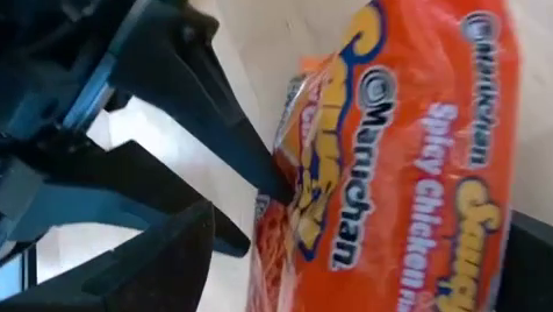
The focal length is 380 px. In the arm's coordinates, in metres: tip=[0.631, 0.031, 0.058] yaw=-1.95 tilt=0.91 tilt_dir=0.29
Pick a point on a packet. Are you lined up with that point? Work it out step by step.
Packet: at (399, 175)
Where the gripper would land if lowered vertically: (408, 230)
Gap right in the picture ≈ 0.026 m (measured parallel to the ground, though from here the point appears left of the landing spot)
Gap up in the picture ≈ 0.005 m
Picture right, in the arm's axes = (cos(yaw), sin(yaw)) = (cos(-1.95), sin(-1.95)) = (-0.370, -0.929)
Picture up, in the arm's axes = (-sin(yaw), cos(yaw)) = (0.929, -0.370)
Move = gap right × picture right + gap up × picture up = 0.026 × (-0.370, -0.929) + 0.005 × (0.929, -0.370) = (-0.005, -0.026) m
Goal = tip + move = (0.631, 0.031) + (-0.005, -0.026) = (0.626, 0.005) m
Distance to move = √((-0.005)² + (-0.026)²) = 0.026 m
Lined up (within 0.02 m)? 0.026 ≥ 0.02, so no
